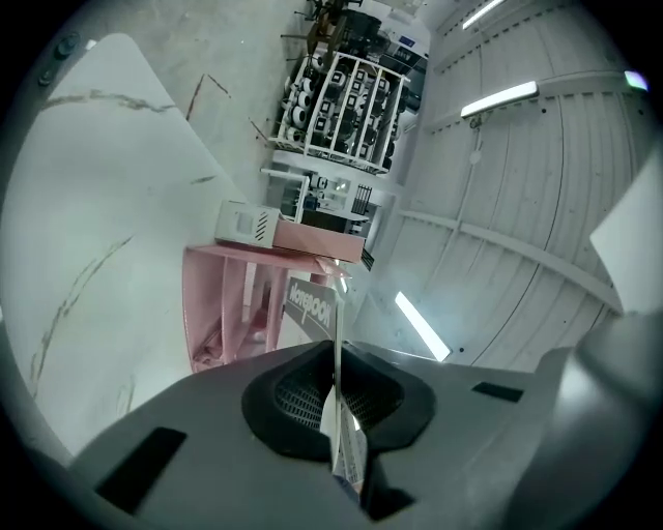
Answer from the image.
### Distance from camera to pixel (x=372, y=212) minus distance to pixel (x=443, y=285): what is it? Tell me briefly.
About 8.2ft further away.

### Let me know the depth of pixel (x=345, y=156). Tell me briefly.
Close to 7.3ft.

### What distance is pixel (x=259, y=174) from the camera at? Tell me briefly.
Close to 6.7ft.

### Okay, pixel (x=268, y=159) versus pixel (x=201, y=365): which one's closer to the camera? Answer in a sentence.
Pretty sure it's pixel (x=201, y=365).

